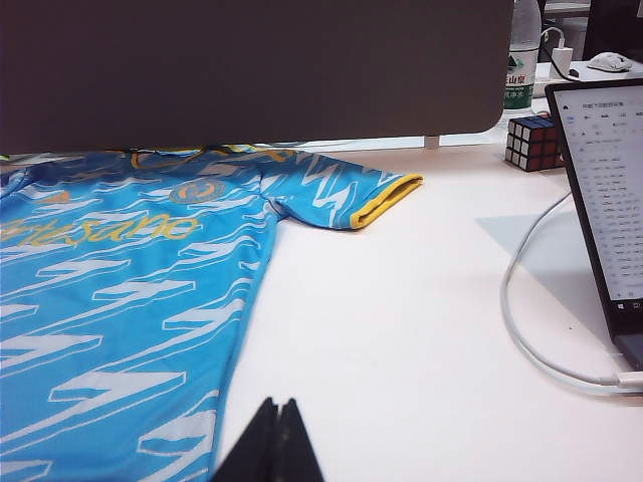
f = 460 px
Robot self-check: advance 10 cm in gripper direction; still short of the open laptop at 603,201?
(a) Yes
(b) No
(a)
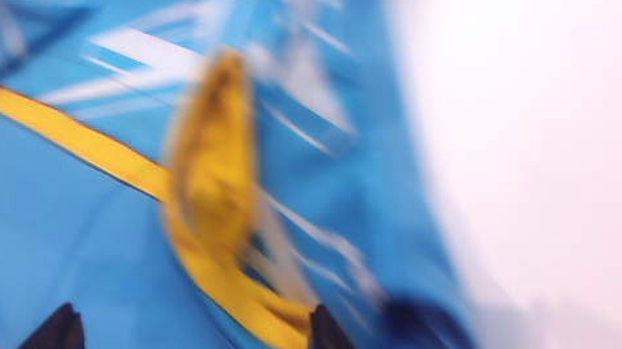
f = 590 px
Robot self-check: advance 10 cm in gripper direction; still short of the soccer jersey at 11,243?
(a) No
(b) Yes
(b)
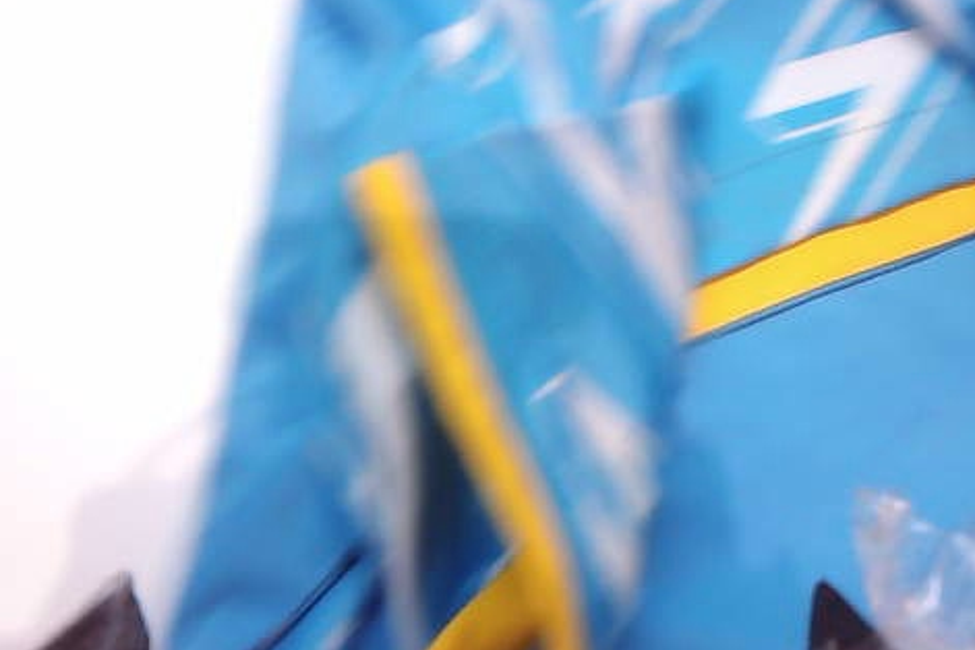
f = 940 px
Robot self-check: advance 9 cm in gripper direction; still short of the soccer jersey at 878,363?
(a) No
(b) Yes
(b)
